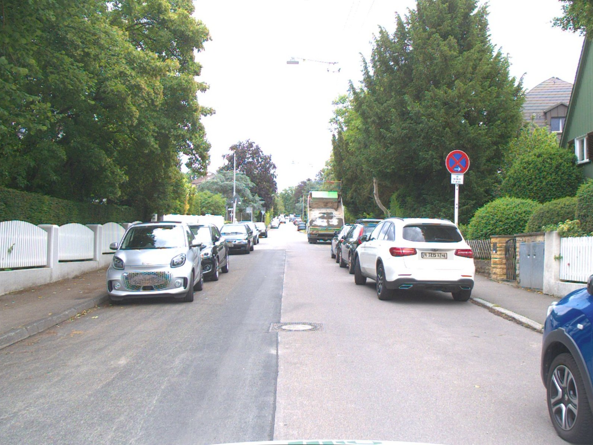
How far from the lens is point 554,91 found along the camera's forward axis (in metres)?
40.4

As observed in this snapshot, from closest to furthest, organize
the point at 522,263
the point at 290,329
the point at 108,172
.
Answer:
the point at 290,329 → the point at 522,263 → the point at 108,172

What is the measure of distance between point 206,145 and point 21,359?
1250cm

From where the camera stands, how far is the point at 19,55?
387 inches

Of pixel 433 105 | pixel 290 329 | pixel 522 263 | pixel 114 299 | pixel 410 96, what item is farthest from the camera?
pixel 410 96

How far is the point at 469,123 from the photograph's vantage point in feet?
86.5

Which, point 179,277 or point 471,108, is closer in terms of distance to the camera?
point 179,277

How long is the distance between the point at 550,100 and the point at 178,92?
99.3 ft

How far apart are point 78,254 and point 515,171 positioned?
16172 mm

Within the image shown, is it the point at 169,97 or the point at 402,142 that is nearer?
the point at 169,97

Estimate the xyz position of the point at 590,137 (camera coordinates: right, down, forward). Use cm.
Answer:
(1126, -311, 2274)

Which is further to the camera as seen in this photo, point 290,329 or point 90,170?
point 90,170

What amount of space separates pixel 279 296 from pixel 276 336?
14.8ft

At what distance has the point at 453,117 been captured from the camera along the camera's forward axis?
2656cm

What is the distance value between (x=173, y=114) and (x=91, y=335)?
37.7 ft

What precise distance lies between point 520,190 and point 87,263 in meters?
15.7

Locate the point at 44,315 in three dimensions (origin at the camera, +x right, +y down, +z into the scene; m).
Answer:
(-4.12, 1.44, 9.85)

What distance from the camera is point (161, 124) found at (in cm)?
1866

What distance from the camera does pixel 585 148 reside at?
23.4m

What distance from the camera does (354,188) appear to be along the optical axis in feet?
142

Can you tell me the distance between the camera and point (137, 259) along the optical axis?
37.9 feet

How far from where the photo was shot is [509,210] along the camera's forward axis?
18.7 metres

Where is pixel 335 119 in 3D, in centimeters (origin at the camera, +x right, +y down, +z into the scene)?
(227, -576, 3507)
